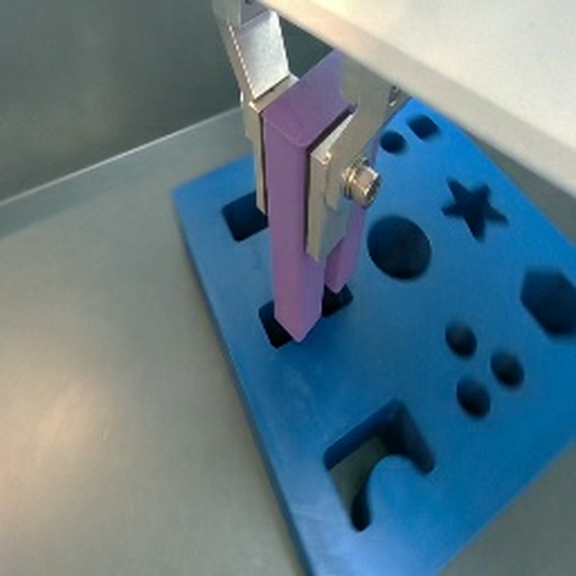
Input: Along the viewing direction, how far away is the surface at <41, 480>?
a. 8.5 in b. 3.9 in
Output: a
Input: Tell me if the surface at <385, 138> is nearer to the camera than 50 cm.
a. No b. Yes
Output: b
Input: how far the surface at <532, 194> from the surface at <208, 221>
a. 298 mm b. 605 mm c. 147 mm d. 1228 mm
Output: a
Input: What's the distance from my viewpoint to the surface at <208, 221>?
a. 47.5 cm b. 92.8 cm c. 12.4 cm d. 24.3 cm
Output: d
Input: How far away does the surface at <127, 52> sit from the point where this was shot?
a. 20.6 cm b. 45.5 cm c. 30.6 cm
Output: c
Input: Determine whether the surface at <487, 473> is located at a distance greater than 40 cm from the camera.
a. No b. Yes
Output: a
